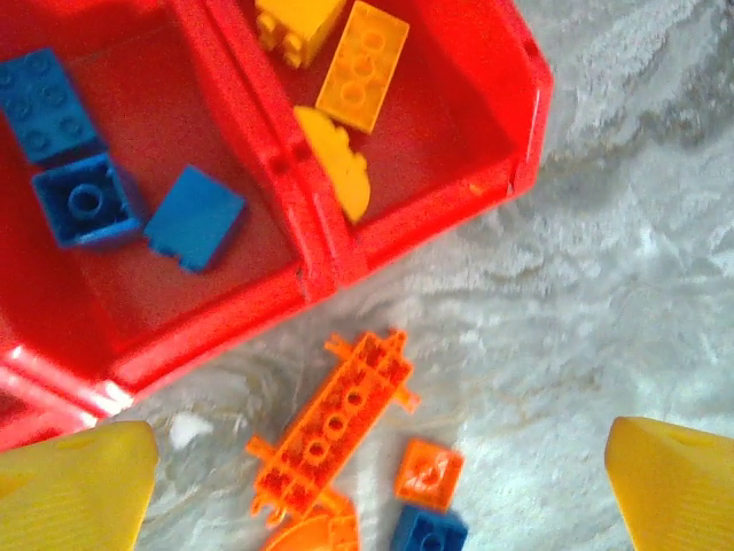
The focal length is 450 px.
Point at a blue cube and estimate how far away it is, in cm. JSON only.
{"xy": [424, 530], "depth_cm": 23.8}
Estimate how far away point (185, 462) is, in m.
0.237
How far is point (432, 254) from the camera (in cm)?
26.6
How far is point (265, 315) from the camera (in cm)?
21.3
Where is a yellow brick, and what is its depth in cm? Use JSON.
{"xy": [352, 94], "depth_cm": 23.5}
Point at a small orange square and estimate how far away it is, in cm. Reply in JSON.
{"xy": [429, 473], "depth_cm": 25.1}
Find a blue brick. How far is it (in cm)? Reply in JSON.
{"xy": [54, 131], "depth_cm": 21.0}
